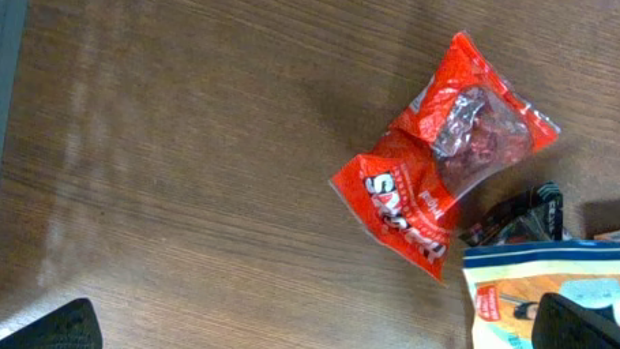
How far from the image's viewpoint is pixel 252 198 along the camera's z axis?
34.9 centimetres

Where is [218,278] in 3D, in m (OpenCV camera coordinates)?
(-0.074, 0.084, 0.360)

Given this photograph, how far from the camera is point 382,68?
331 millimetres

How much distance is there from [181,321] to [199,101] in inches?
7.06

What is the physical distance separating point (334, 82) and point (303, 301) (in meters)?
0.177

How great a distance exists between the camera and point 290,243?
1.164 feet

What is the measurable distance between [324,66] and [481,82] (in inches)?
4.43

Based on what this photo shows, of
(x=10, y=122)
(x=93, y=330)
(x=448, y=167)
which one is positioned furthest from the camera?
(x=10, y=122)

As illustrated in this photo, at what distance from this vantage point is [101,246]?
0.356 metres

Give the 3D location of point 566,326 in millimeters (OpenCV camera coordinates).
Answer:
(49, 29, 83)

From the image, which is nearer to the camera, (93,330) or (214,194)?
(93,330)

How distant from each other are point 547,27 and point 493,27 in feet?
0.133

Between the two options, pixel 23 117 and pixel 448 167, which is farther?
pixel 23 117

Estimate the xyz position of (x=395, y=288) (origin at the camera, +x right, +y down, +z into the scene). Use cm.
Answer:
(7.0, 9.3, 36.1)

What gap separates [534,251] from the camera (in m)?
0.279

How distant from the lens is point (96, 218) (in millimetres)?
352

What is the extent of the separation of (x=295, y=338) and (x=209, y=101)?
8.04 inches

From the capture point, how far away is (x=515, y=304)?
29.0cm

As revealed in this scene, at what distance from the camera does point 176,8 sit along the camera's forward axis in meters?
0.325

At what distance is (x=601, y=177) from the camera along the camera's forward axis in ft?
1.127

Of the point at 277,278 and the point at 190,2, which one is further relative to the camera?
the point at 277,278

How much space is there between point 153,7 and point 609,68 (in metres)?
0.348

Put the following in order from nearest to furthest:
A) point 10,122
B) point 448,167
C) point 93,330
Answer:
point 93,330 → point 448,167 → point 10,122
